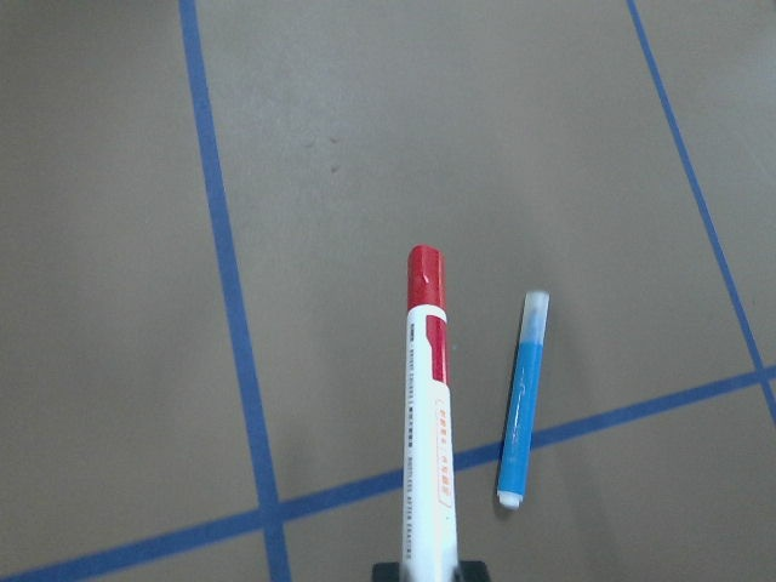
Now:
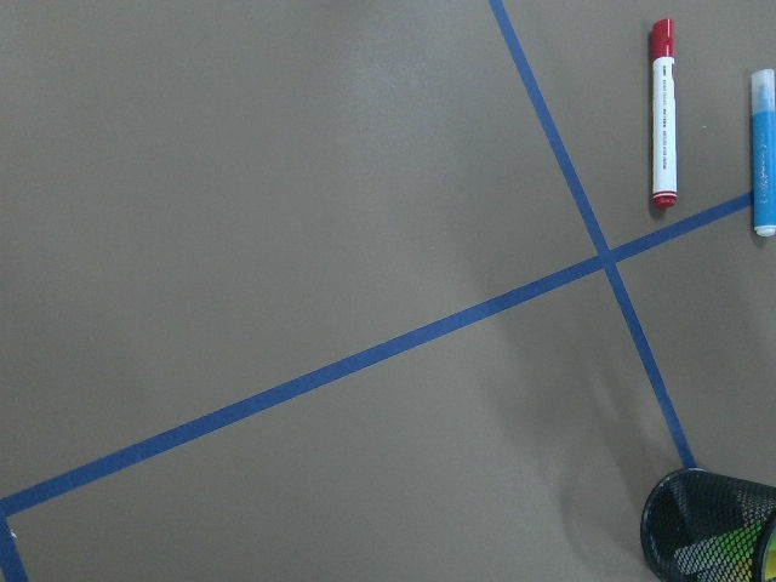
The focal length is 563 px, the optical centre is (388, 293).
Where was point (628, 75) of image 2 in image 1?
[364, 272]
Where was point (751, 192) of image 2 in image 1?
[501, 442]
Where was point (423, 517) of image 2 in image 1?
out of view
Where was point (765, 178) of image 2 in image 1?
[517, 429]
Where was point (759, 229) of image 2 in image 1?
[502, 496]
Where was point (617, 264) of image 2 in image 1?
[288, 523]
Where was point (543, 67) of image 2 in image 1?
[247, 243]
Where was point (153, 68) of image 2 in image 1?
out of view
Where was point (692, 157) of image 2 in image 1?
hidden
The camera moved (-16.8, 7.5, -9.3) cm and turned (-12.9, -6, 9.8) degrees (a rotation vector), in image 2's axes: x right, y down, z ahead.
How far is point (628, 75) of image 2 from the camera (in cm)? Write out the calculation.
Same point in image 1: (364, 272)
Lens distortion: small
Corrected for the turn = (364, 272) rotated by (12.9, 6, -9.8) degrees = (409, 142)
Parallax in x = 409 − 628 = -219 px
Pixels from centre = 409 − 388 = 21 px
Depth = (focal length × move right − pixels from centre × move ahead) ÷ parallax = (563 × (-16.8) − 21 × (-9.3)) ÷ (-219) = (-9458.4 − (-195.3)) ÷ (-219) = -9263.1 ÷ (-219) = 42.3 cm
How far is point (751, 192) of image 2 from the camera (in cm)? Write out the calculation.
Same point in image 1: (501, 442)
Lens distortion: small
Corrected for the turn = (501, 442) rotated by (12.9, 6, -9.8) degrees = (573, 289)
Parallax in x = 573 − 751 = -178 px
Pixels from centre = 573 − 388 = 185 px
Depth = (focal length × move right − pixels from centre × move ahead) ÷ parallax = (563 × (-16.8) − 185 × (-9.3)) ÷ (-178) = (-9458.4 − (-1720.5)) ÷ (-178) = -7737.9 ÷ (-178) = 43.5 cm
